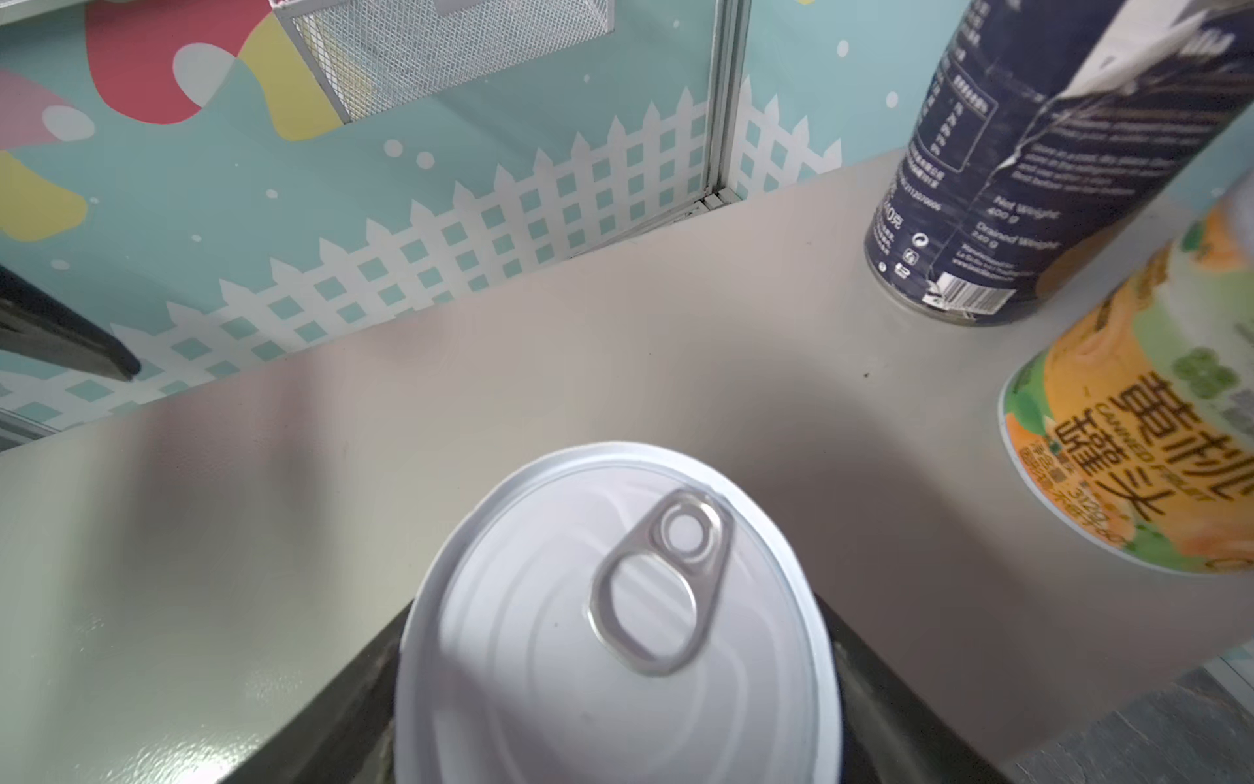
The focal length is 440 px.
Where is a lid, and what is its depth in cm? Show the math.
Pixel: (616, 646)
Edges: (411, 614), (818, 614)
Apparent size = 818 - 411 = 407 px
Actual size: about 7.2 cm
Distance from the camera = focal length * actual size / apparent size = 440 * 7.2 / 407 = 7.8 cm
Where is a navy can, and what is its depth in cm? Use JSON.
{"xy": [1081, 96], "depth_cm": 10.8}
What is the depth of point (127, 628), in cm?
14.8
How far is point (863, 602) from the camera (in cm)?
13.3
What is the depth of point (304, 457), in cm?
17.4
